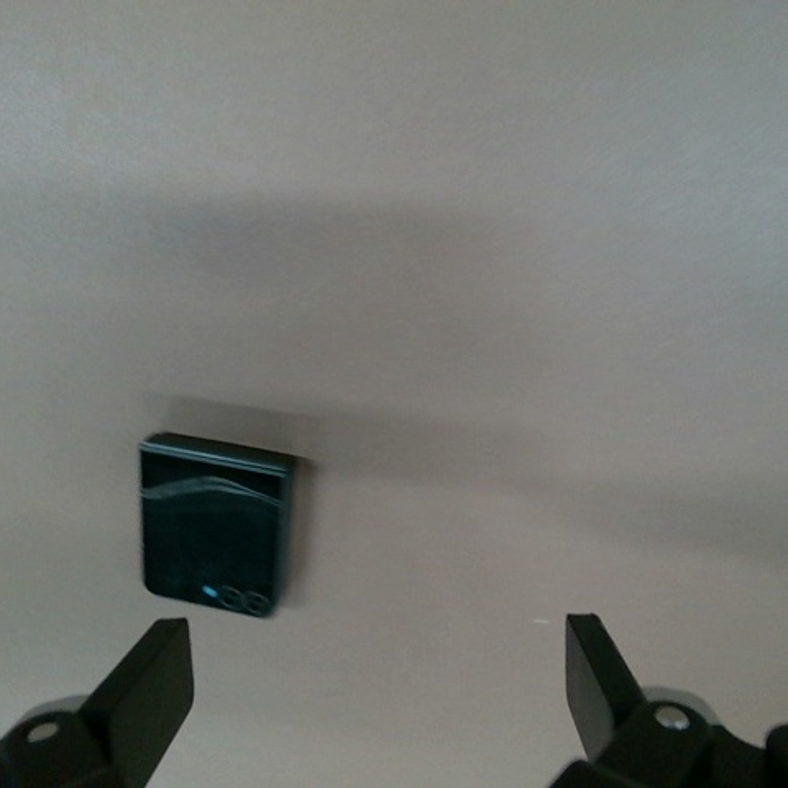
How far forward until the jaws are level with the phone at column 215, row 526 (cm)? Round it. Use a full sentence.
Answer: The remaining forward travel before the fingers are even with the phone at column 215, row 526 is 13 centimeters.
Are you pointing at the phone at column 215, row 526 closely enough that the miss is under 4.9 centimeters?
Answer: no
